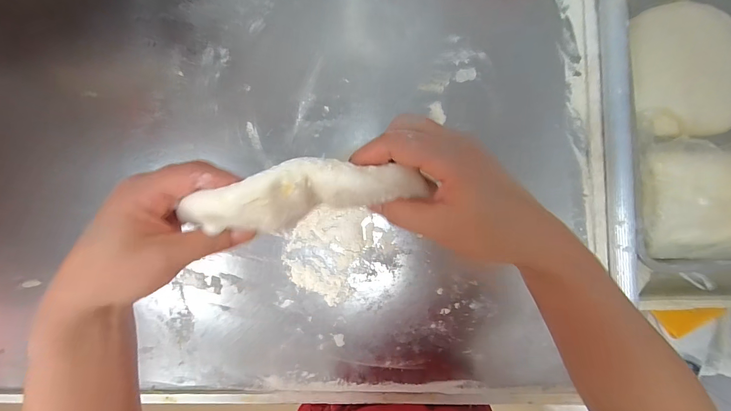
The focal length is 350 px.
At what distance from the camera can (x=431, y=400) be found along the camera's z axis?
1.612 ft

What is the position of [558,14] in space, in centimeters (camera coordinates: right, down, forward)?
(26.4, -26.1, 47.3)

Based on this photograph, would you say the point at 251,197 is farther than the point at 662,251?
No

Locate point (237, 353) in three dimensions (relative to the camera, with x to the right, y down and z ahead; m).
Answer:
(-0.195, 0.228, 0.529)

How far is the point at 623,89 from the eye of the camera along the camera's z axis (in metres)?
0.45

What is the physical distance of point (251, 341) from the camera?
20.76 inches

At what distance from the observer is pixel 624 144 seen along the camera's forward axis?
45.4 centimetres

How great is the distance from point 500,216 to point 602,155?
1.154 ft

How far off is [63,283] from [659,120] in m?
0.69

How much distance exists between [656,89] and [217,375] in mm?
772

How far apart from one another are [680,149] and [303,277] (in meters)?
0.56

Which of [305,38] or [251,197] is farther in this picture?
[305,38]

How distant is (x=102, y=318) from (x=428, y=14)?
1.674 ft

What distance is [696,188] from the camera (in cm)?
47.2

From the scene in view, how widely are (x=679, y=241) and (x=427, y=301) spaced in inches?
14.29

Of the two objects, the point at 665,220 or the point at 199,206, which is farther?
the point at 665,220

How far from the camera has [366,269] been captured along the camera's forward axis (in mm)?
508

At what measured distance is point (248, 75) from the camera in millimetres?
521

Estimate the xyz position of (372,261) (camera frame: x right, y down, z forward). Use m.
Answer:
(0.010, 0.083, 0.507)

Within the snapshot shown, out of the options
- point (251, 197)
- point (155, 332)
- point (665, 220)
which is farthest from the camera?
point (155, 332)

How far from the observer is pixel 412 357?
50.5 centimetres

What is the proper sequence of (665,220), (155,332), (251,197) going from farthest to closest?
(155,332) → (665,220) → (251,197)

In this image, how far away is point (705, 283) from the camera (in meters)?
0.56
